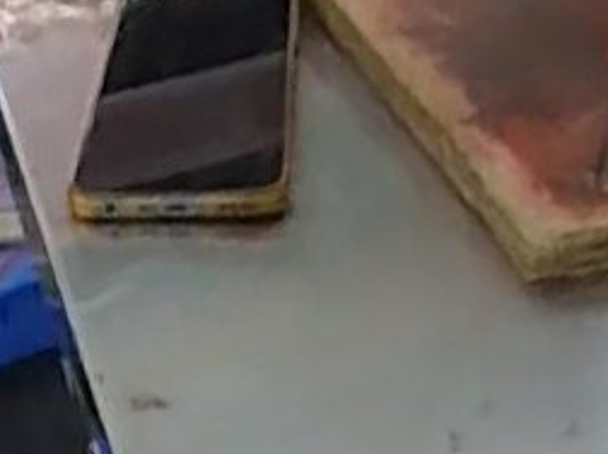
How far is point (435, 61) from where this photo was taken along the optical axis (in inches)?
20.42

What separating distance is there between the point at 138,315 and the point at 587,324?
13.4 centimetres

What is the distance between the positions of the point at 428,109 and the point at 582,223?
8.2 centimetres

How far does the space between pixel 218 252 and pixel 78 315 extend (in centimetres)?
5.1

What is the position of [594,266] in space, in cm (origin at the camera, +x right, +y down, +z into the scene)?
(8.7, 1.2, 44.4)

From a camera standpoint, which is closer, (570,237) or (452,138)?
(570,237)

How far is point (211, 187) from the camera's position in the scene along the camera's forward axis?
474 mm

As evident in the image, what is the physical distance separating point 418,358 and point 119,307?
9.3 centimetres

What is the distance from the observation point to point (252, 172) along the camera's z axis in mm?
477

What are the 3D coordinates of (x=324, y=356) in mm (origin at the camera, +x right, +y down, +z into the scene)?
(6, 38, 427)

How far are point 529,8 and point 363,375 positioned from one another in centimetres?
18.8

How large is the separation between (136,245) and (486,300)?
114 mm

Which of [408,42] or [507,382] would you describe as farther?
[408,42]

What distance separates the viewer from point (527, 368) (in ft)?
1.38

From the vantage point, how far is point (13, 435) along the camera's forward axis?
131.3 cm

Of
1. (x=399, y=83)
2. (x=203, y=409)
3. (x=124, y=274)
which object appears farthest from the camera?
(x=399, y=83)

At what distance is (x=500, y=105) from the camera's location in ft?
1.64

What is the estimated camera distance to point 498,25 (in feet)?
1.76

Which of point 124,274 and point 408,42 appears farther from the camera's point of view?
point 408,42

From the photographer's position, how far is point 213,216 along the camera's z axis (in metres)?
0.47

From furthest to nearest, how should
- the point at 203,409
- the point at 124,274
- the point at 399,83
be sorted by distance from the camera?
the point at 399,83 > the point at 124,274 > the point at 203,409

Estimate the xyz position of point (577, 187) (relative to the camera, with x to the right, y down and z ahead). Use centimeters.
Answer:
(8.3, -1.2, 44.8)

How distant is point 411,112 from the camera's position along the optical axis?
0.50 m
